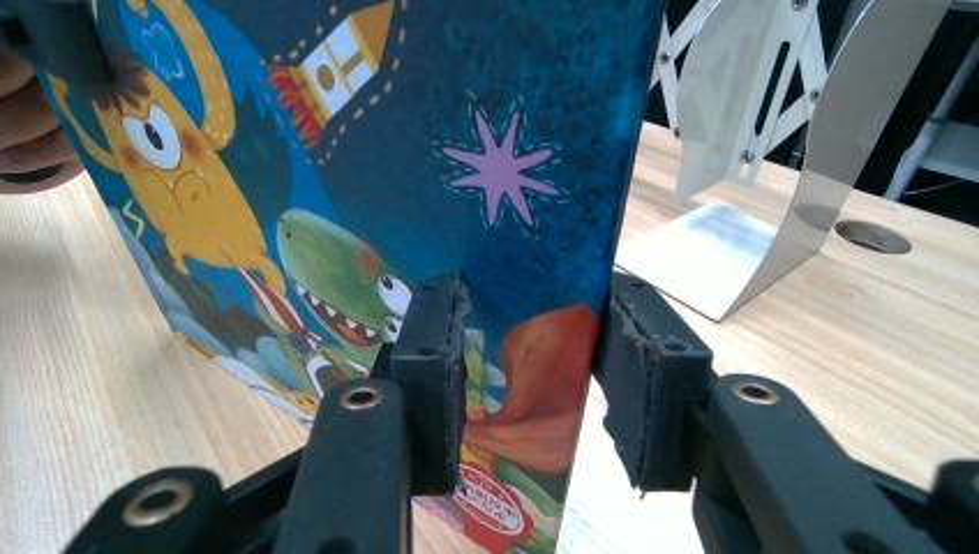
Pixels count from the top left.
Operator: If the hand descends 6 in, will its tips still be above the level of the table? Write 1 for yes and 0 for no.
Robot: 0
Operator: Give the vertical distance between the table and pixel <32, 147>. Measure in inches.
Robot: 3.6
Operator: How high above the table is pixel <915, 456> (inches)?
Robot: 0.0
